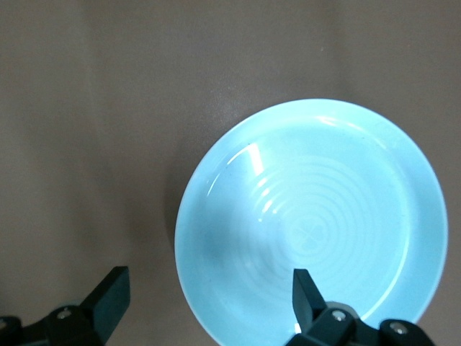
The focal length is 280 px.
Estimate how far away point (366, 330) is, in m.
0.103
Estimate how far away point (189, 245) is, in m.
0.191
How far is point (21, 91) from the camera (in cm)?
18.1
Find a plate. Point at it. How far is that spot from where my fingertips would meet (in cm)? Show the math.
Where the fingertips would meet: pixel (213, 275), depth ≈ 16.4 cm
Plate: pixel (315, 185), depth ≈ 20.1 cm
Forward = object depth - fingertip depth = 20.1 - 16.4 = 3.7 cm
Right of the fingertips ≈ 7.1 cm
Down from the fingertips ≈ -5.1 cm
Total distance = √(forward² + right² + down²) = √(3.7² + 7.1² + (-5.1)²) = 9.5 cm
